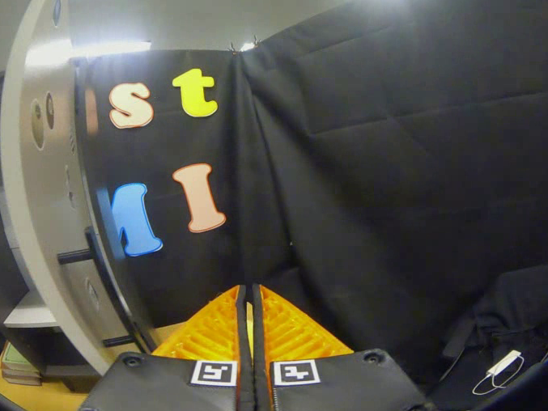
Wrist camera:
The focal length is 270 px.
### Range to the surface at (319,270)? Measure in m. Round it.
Around 0.96 metres.

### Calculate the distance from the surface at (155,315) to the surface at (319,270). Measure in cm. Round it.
It's about 65 centimetres.

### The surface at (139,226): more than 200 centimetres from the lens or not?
no

